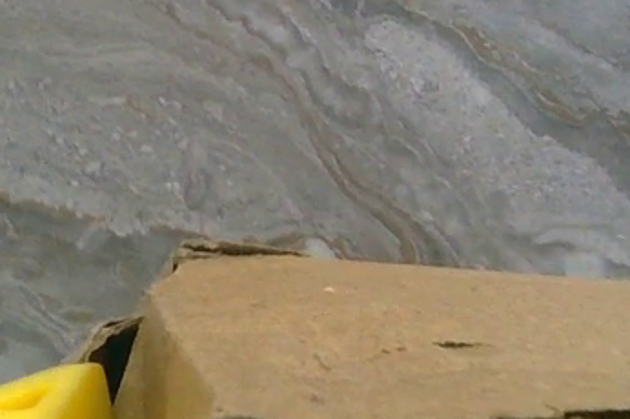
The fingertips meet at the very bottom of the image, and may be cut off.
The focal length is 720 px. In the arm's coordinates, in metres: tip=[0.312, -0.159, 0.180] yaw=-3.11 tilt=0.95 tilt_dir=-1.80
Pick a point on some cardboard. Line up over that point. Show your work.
Cardboard: pixel (283, 383)
Going straight down, the gripper lands at: (259, 403)
Offset right in the picture ~ -0.006 m (measured parallel to the ground, though from here the point appears right of the landing spot)
Offset up in the picture ~ -0.001 m
Picture right, in the arm's axes = (cos(yaw), sin(yaw)) = (cos(-3.11), sin(-3.11)) = (-1.000, -0.032)
Picture up, in the arm's axes = (-sin(yaw), cos(yaw)) = (0.032, -1.000)
Move = offset right * picture right + offset up * picture up = -0.006 * (-1.000, -0.032) + (-0.001) * (0.032, -1.000) = (0.006, 0.001) m
Goal = tip + move = (0.312, -0.159) + (0.006, 0.001) = (0.318, -0.158) m
Length of the move = sqrt(0.006**2 + 0.001**2) = 0.006 m
Lined up before moving (within 0.02 m)? 0.006 < 0.02, so yes
